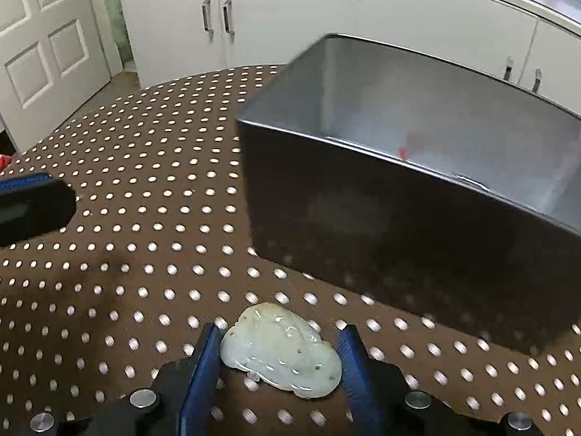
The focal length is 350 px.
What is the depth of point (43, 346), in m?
0.125
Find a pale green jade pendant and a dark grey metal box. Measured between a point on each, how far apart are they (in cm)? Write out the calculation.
Pale green jade pendant: pixel (282, 356), depth: about 11.5 cm
Dark grey metal box: pixel (421, 229), depth: about 9.9 cm
Gap in the image plane: about 5.9 cm
Depth gap = 11.5 - 9.9 = 1.6 cm
Distance = sqrt(gap in the image plane^2 + depth gap^2) = sqrt(5.9^2 + 1.6^2) = 6.1 cm
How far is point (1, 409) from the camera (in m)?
0.105
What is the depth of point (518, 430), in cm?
5.8
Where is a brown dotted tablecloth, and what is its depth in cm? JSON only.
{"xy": [143, 274], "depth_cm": 14.7}
